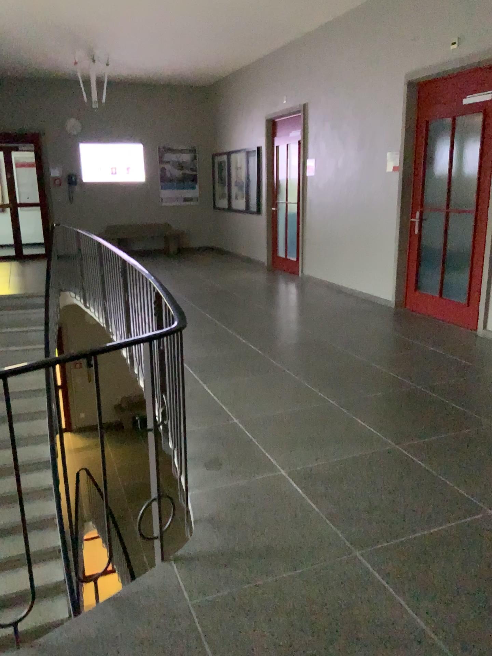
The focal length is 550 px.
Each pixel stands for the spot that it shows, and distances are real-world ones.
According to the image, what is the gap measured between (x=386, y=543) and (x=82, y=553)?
1.18m

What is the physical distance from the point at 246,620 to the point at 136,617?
14.6 inches

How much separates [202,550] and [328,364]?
2.38 metres

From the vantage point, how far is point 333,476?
106 inches

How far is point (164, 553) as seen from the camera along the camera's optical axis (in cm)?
213

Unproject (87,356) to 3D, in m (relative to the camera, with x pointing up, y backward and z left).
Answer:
(-0.11, -1.72, 0.50)

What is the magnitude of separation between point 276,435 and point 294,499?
663 millimetres

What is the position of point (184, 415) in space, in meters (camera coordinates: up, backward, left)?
(-0.57, -3.31, 0.37)

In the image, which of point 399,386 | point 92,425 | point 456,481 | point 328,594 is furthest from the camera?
point 399,386

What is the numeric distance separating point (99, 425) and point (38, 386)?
28cm

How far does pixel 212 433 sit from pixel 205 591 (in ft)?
4.28

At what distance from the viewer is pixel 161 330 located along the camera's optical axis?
2.05 metres

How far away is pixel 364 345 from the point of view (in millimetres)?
4723

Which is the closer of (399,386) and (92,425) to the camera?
(92,425)

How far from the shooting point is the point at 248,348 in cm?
475

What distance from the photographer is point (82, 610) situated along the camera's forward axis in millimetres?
1845

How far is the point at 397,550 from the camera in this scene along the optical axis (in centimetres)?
215

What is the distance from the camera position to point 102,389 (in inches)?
70.9

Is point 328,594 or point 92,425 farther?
point 328,594

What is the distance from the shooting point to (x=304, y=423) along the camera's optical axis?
332 cm

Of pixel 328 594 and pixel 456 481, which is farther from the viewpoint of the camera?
pixel 456 481

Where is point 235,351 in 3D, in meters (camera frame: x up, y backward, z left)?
(-0.26, -4.71, 0.08)

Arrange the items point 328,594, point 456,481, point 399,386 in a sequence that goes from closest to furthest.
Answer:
point 328,594, point 456,481, point 399,386
